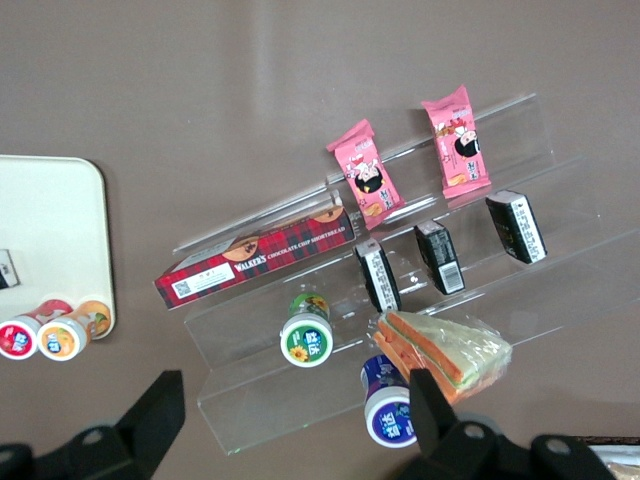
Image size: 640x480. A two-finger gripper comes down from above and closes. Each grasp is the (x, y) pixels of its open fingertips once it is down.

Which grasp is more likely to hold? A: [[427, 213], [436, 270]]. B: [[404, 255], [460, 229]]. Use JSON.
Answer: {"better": "B", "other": "finger_hits_object"}

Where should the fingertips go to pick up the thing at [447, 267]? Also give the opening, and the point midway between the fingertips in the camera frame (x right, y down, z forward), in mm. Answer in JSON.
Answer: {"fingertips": [[401, 259], [473, 257]], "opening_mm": 83, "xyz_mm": [128, 20, 438]}

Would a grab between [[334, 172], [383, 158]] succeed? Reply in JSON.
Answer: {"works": true}

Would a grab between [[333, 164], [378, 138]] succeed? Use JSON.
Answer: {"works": true}

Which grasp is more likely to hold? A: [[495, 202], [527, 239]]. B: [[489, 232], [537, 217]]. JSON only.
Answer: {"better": "B", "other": "too_narrow"}

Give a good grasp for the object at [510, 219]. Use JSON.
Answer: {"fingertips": [[481, 236], [543, 206]]}

